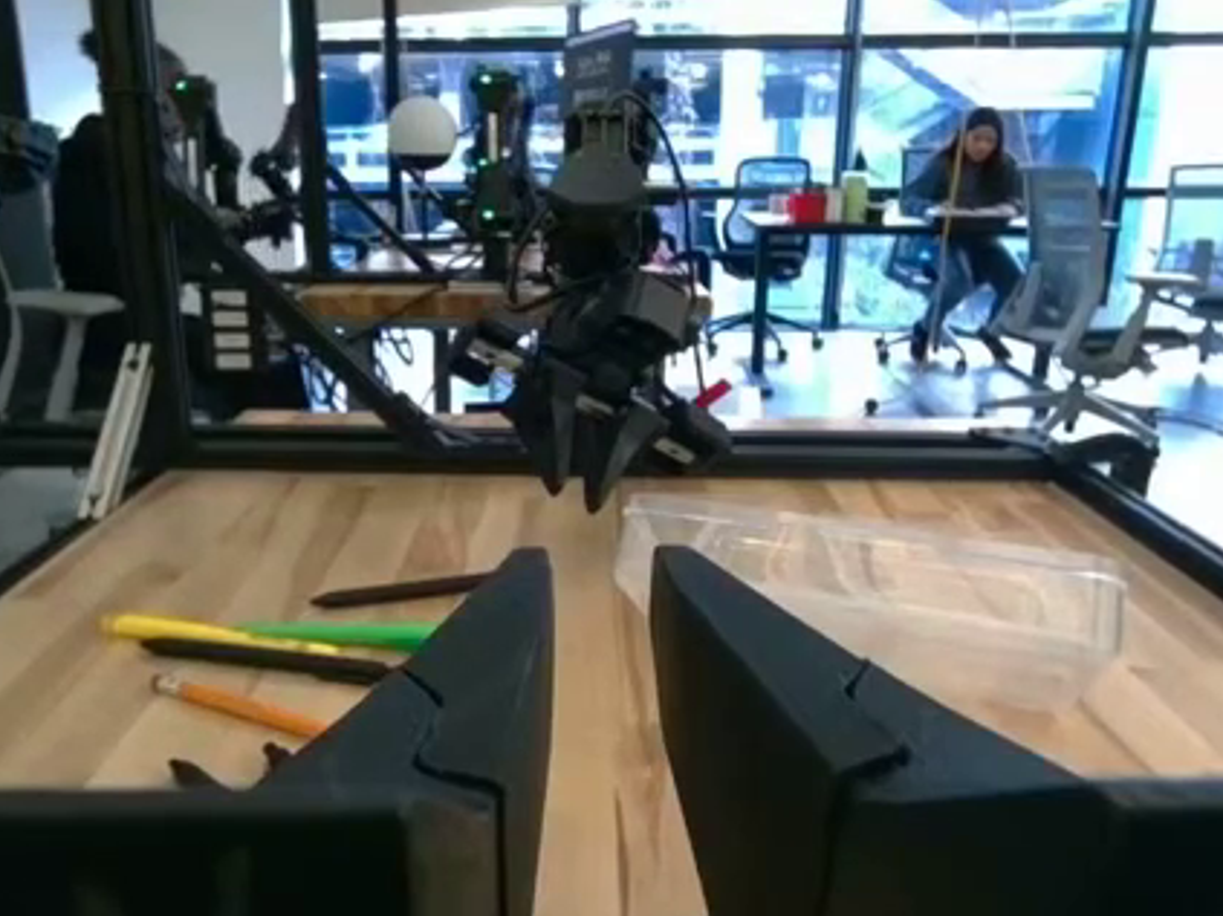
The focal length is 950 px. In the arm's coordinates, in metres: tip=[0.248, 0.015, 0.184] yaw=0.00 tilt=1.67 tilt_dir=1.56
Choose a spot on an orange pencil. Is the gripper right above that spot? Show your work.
Orange pencil: pixel (229, 703)
Spot straight below the gripper: below the picture
Offset right in the picture: about -0.163 m
Offset up in the picture: about 0.303 m
Picture right, in the arm's axes = (cos(yaw), sin(yaw)) = (cos(0.00), sin(0.00)) = (1.000, 0.000)
Picture up, in the arm's axes = (-sin(yaw), cos(yaw)) = (0.000, 1.000)
Move = offset right * picture right + offset up * picture up = -0.163 * (1.000, 0.000) + 0.303 * (0.000, 1.000) = (-0.163, 0.303) m
Target = tip + move = (0.248, 0.015) + (-0.163, 0.303) = (0.085, 0.318) m
Distance to move = sqrt((-0.163)^2 + 0.303^2) = 0.344 m
Lined up (within 0.02 m)? 0.344 >= 0.02, so no
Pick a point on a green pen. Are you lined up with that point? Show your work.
Green pen: pixel (371, 634)
Spot straight below the gripper: below the picture
Offset right in the picture: about -0.104 m
Offset up in the picture: about 0.365 m
Picture right, in the arm's axes = (cos(yaw), sin(yaw)) = (cos(0.00), sin(0.00)) = (1.000, 0.000)
Picture up, in the arm's axes = (-sin(yaw), cos(yaw)) = (0.000, 1.000)
Move = offset right * picture right + offset up * picture up = -0.104 * (1.000, 0.000) + 0.365 * (0.000, 1.000) = (-0.104, 0.365) m
Target = tip + move = (0.248, 0.015) + (-0.104, 0.365) = (0.144, 0.380) m
Distance to move = sqrt((-0.104)^2 + 0.365^2) = 0.380 m
Lined up (within 0.02 m)? 0.380 >= 0.02, so no
